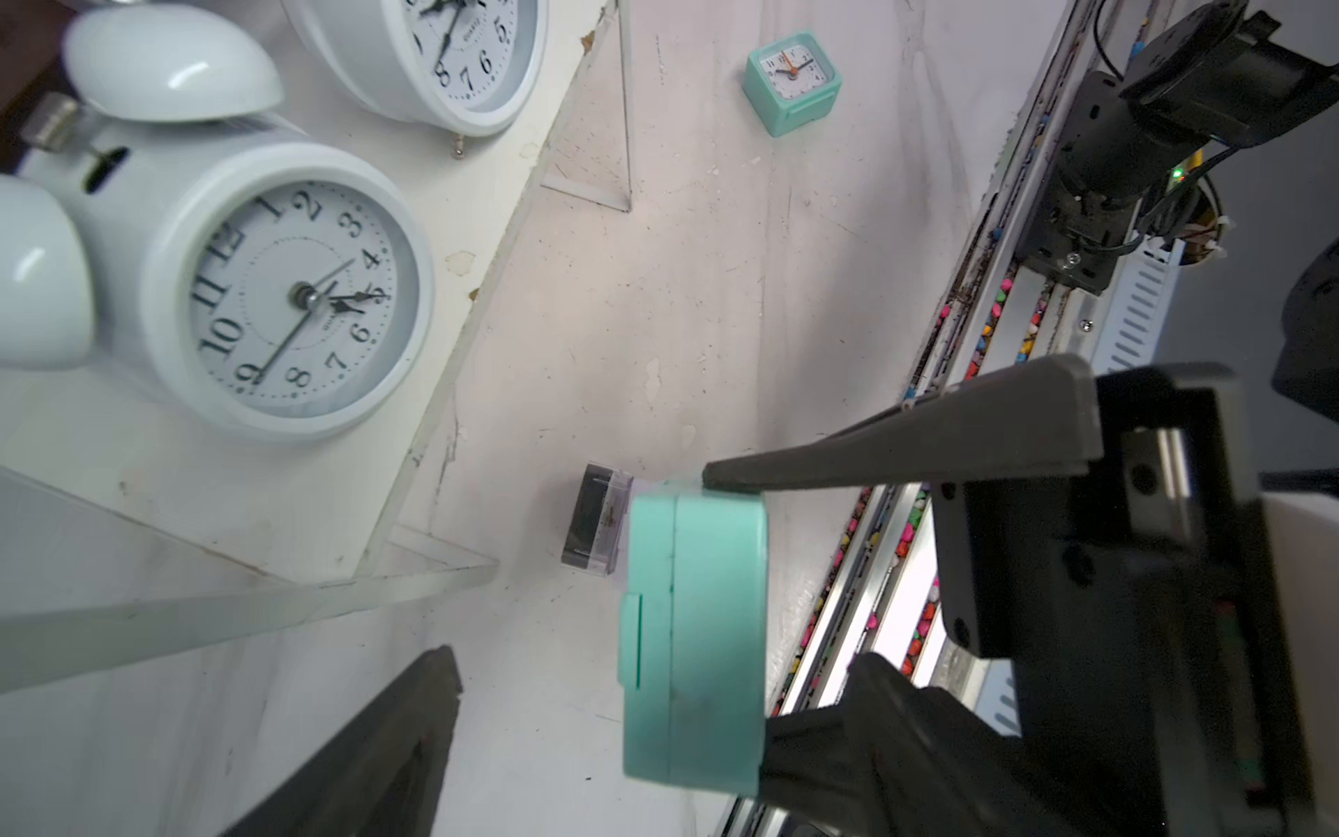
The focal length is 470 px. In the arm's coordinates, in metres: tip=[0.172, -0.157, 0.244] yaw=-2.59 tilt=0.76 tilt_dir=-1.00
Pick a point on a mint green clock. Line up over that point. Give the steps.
Mint green clock: at (695, 637)
Going straight down, the gripper lands at: (660, 674)
Error right in the image ~ 0.008 m
Error up in the image ~ 0.007 m
Image right, in the arm's axes = (cos(yaw), sin(yaw)) = (cos(-2.59), sin(-2.59)) = (-0.852, -0.524)
Image up, in the arm's axes = (-sin(yaw), cos(yaw)) = (0.524, -0.852)
Move = error right * image right + error up * image up = 0.008 * (-0.852, -0.524) + 0.007 * (0.524, -0.852) = (-0.003, -0.010) m
Goal = tip + move = (0.172, -0.157) + (-0.003, -0.010) = (0.169, -0.167) m
Length of the move = sqrt((-0.003)**2 + (-0.010)**2) = 0.010 m
Already lined up (within 0.02 m)? 0.010 < 0.02, so yes
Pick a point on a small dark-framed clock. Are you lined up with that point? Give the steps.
Small dark-framed clock: at (598, 522)
Going straight down, the gripper lands at: (660, 674)
Error right in the image ~ -0.039 m
Error up in the image ~ 0.044 m
Image right, in the arm's axes = (cos(yaw), sin(yaw)) = (cos(-2.59), sin(-2.59)) = (-0.852, -0.524)
Image up, in the arm's axes = (-sin(yaw), cos(yaw)) = (0.524, -0.852)
Move = error right * image right + error up * image up = -0.039 * (-0.852, -0.524) + 0.044 * (0.524, -0.852) = (0.056, -0.017) m
Goal = tip + move = (0.172, -0.157) + (0.056, -0.017) = (0.228, -0.174) m
Length of the move = sqrt(0.056**2 + (-0.017)**2) = 0.059 m
Lined up (within 0.02 m)? 0.059 >= 0.02, so no
